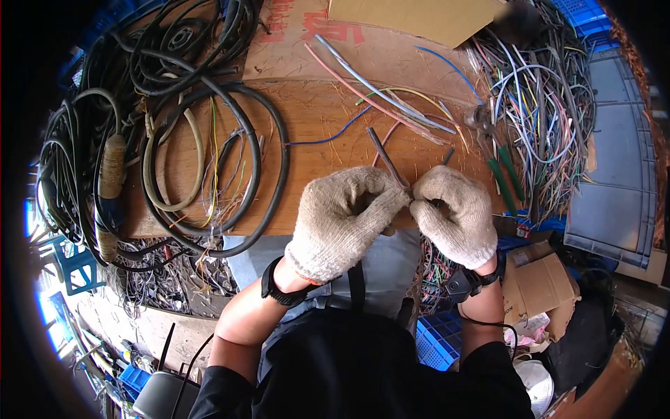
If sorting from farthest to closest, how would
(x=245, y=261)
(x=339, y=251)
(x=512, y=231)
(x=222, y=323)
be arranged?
(x=512, y=231) > (x=245, y=261) > (x=222, y=323) > (x=339, y=251)

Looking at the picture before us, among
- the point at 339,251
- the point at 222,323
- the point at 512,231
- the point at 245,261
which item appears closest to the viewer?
the point at 339,251

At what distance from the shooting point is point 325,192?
0.582 feet

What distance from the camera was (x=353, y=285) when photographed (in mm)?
405

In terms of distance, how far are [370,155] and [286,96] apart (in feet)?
0.415

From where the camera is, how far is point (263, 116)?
8.54 inches

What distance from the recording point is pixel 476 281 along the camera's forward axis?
23.5 cm

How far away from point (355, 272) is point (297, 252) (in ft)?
0.777

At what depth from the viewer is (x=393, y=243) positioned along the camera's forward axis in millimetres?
451

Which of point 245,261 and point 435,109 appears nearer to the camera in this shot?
point 435,109

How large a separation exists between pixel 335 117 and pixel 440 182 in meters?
0.143

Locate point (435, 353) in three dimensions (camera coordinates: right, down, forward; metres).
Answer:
(0.384, 0.668, 0.824)

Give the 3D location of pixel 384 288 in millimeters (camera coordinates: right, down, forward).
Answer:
(60, 156, 428)

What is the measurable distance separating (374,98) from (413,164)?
9.9 cm

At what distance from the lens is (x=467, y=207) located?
0.606 ft

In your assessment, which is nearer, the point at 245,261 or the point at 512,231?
the point at 245,261

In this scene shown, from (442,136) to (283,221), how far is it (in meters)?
0.238

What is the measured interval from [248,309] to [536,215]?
552mm

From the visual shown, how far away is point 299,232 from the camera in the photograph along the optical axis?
192 mm

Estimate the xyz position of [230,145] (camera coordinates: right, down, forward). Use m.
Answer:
(-0.144, -0.079, 0.209)

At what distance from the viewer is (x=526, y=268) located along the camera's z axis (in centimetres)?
75.6

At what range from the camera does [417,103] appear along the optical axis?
255mm

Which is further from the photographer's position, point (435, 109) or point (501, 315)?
point (501, 315)
